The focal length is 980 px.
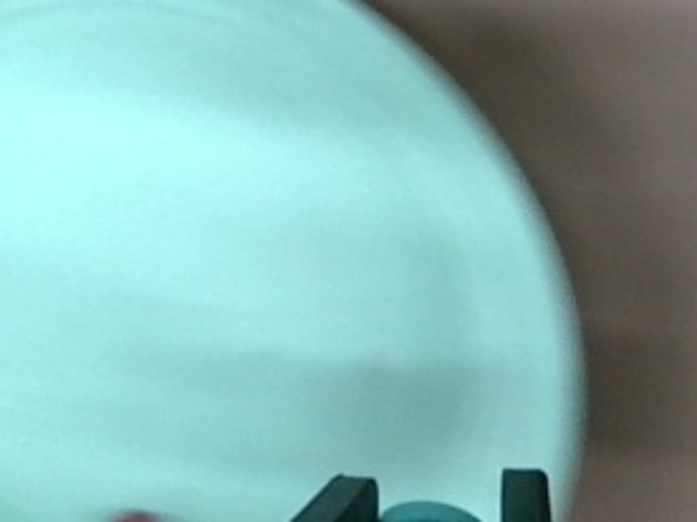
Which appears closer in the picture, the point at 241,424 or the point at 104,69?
the point at 104,69

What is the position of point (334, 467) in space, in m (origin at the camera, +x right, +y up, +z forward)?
(-0.002, -0.048, 0.236)

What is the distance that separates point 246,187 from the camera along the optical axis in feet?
0.710

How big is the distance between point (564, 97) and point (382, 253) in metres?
0.052

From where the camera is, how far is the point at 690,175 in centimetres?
20.2

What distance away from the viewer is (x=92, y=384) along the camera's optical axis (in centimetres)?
24.1

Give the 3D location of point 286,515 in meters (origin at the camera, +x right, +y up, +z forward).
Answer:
(-0.014, -0.060, 0.243)

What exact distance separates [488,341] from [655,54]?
7.1 cm

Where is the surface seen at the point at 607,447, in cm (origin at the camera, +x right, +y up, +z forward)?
(6.1, -4.4, 22.9)

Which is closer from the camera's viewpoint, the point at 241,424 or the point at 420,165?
the point at 420,165

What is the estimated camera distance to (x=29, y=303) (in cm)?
23.6

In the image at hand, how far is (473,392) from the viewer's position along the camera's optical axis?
21.7 cm

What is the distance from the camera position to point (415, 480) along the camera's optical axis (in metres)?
0.230

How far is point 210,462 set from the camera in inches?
9.53

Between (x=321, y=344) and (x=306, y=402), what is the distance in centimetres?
1.5

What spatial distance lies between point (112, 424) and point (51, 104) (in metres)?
0.077

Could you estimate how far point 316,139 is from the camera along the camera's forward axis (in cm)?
20.9

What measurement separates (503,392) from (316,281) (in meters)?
0.048

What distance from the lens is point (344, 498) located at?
156mm

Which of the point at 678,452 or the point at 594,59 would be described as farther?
the point at 678,452

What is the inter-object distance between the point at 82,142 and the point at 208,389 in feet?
0.206
